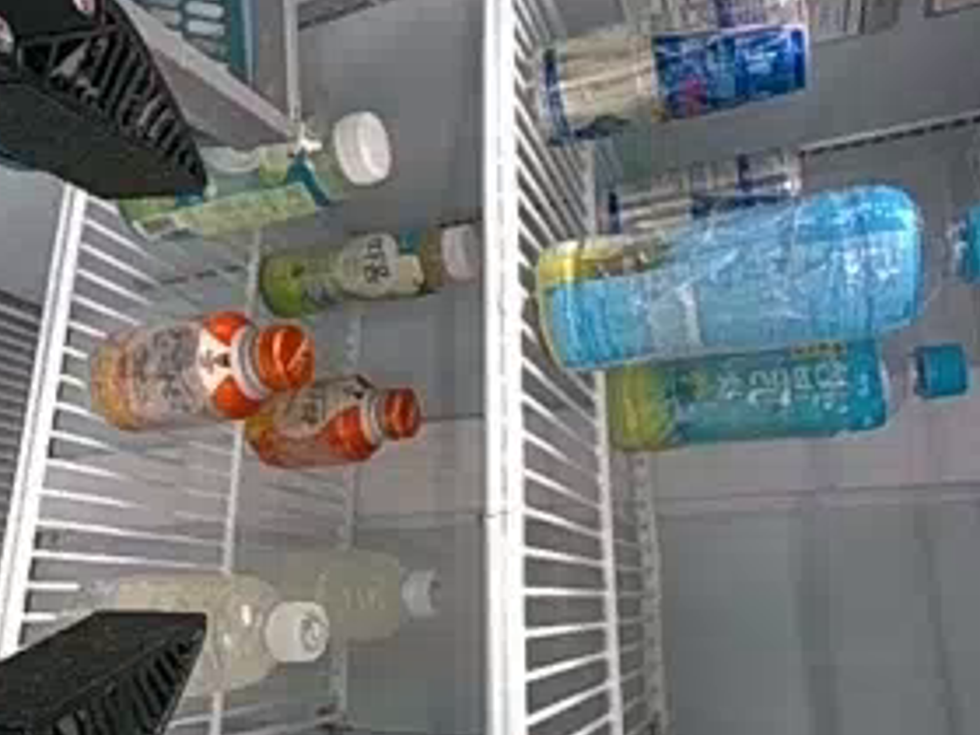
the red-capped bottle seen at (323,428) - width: 6.0 centimetres.
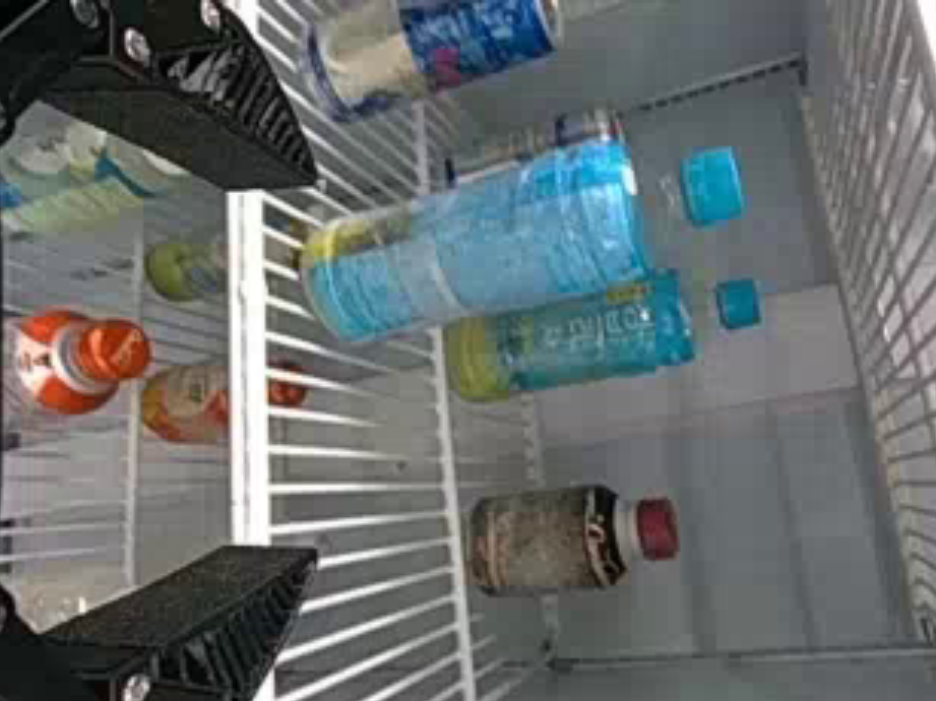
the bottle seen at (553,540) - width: 6.0 centimetres.
